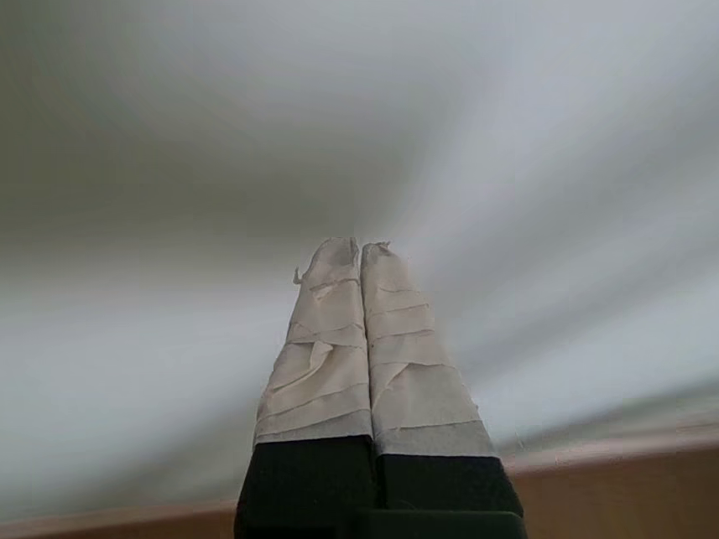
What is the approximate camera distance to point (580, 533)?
1162 millimetres

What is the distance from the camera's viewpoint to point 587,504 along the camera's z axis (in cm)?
121.6

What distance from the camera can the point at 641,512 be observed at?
1266 millimetres

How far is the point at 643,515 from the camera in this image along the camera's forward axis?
1263 millimetres
